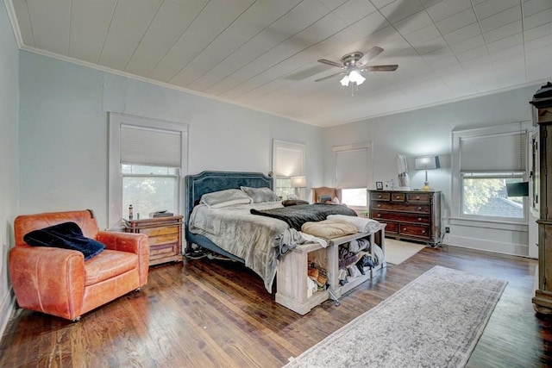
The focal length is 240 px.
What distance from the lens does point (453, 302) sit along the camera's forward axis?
2.45 meters

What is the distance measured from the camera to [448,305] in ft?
7.86

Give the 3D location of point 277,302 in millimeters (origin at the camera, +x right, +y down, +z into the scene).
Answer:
(13, 1206, 2463)

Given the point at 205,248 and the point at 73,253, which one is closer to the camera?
the point at 73,253

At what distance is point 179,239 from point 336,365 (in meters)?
2.84

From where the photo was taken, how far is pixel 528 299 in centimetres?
251

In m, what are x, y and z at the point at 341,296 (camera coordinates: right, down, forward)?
(0.69, 1.20, 2.59)

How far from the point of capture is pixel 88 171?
3.26 metres

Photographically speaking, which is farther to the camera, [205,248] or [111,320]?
[205,248]

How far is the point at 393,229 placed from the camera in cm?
504

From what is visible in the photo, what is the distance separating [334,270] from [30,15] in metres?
3.84

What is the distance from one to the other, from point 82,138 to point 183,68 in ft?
5.33

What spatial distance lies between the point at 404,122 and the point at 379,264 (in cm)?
349

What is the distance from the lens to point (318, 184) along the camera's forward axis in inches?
266

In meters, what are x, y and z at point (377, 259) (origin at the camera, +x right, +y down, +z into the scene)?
(1.39, 1.04, 3.32)

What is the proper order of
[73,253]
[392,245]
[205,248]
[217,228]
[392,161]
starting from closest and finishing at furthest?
[73,253], [217,228], [205,248], [392,245], [392,161]

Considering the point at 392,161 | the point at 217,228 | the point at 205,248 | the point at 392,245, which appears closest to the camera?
the point at 217,228

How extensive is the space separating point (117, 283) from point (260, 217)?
1.58 metres

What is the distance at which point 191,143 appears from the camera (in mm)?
4258

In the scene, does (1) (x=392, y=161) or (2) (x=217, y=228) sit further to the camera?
(1) (x=392, y=161)

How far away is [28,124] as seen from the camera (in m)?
2.84

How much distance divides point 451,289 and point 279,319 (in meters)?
2.04

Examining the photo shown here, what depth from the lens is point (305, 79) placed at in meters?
3.70
